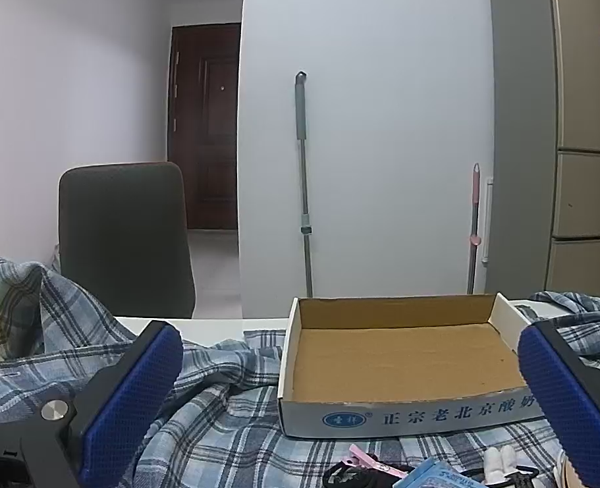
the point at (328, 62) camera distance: 133.9 centimetres
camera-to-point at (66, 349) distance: 26.5 centimetres
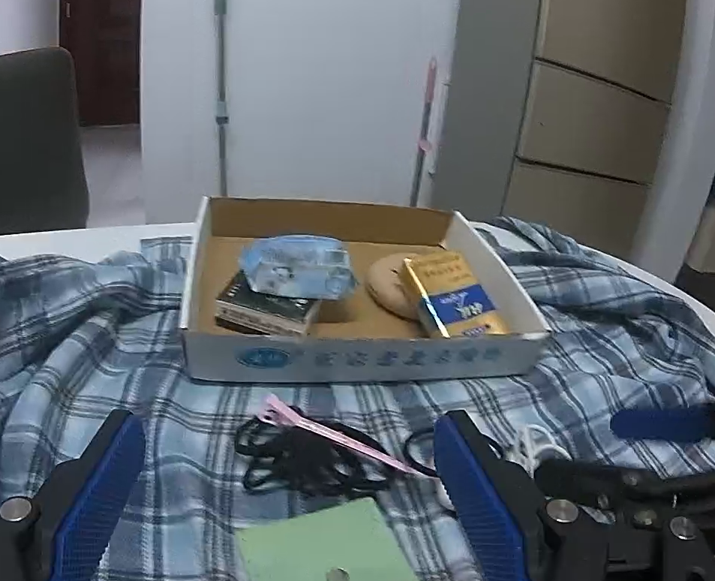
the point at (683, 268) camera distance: 161.1 centimetres
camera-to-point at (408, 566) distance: 18.0 centimetres
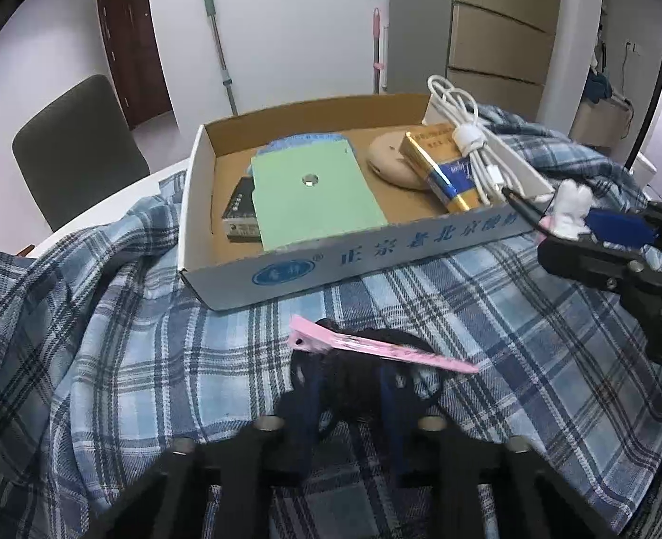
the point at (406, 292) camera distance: 15.8 centimetres
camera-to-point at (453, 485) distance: 4.8 centimetres
